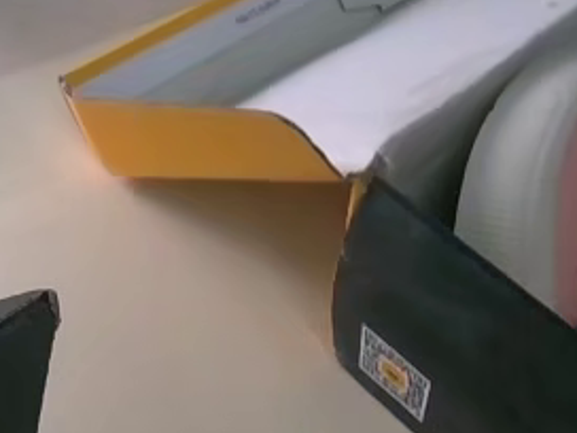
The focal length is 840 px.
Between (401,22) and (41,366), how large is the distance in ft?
0.789

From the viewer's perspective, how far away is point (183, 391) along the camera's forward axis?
0.241 m

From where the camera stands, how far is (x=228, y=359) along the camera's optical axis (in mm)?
249

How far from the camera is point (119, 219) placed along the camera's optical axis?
289 mm

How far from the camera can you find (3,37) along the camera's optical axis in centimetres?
36.3

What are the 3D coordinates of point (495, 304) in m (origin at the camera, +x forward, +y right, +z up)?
(0.185, 0.046, -0.020)

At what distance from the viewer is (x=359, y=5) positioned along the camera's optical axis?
1.058 ft

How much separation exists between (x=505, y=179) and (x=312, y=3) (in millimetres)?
123

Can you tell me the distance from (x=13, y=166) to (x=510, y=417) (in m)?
0.203

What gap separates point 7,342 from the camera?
84 mm

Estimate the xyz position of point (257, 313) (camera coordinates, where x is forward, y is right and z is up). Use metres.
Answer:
(0.261, -0.010, -0.031)

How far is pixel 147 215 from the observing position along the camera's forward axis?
0.953ft

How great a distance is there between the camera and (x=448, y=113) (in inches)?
9.01

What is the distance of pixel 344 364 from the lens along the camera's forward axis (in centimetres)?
24.0

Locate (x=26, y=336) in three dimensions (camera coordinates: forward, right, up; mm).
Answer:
(91, -29, -13)
